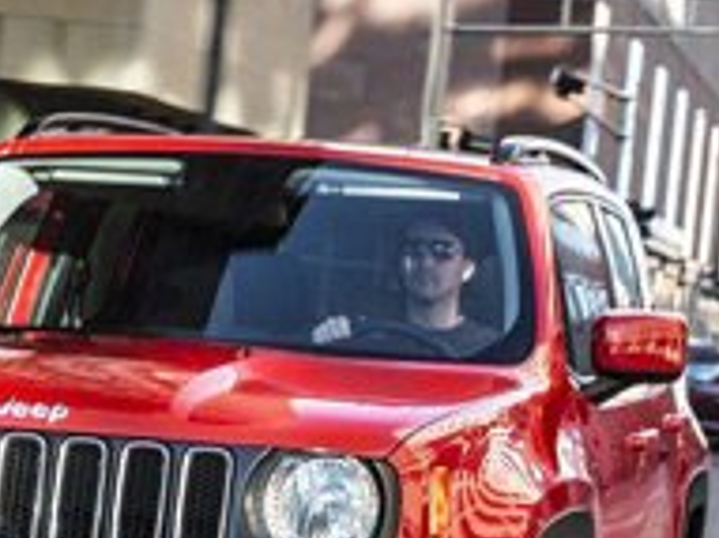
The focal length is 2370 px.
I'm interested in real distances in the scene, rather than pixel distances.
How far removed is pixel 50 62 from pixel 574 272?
19764mm

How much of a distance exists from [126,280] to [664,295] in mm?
69598

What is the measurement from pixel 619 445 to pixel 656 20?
58.1 metres

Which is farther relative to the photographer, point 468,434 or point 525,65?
point 525,65

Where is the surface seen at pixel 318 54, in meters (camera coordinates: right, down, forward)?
(-1.01, -5.17, 57.45)

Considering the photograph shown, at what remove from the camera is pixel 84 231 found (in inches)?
229

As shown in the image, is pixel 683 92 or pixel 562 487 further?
pixel 683 92

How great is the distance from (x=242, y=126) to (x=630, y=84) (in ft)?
109

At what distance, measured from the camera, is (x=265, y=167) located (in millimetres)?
5879

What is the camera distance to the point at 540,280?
18.4ft

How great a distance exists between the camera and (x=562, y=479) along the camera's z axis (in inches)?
204

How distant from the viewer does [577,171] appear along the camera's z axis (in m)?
7.09

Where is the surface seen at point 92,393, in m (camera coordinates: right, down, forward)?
(-0.52, 0.24, 4.62)

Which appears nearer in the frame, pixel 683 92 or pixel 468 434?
pixel 468 434

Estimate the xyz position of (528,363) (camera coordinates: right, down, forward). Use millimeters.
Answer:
(381, 213, 5353)

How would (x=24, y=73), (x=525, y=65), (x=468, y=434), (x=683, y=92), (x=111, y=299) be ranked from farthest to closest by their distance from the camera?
(x=683, y=92)
(x=525, y=65)
(x=24, y=73)
(x=111, y=299)
(x=468, y=434)

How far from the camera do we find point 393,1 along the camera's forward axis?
5745 centimetres

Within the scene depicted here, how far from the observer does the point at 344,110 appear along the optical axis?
56095mm

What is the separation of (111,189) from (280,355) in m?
0.95

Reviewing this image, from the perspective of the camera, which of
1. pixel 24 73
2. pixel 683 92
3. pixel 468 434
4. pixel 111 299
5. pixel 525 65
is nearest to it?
pixel 468 434

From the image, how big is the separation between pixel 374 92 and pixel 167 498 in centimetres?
5195

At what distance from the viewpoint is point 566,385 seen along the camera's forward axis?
551 centimetres

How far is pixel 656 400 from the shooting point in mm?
6860
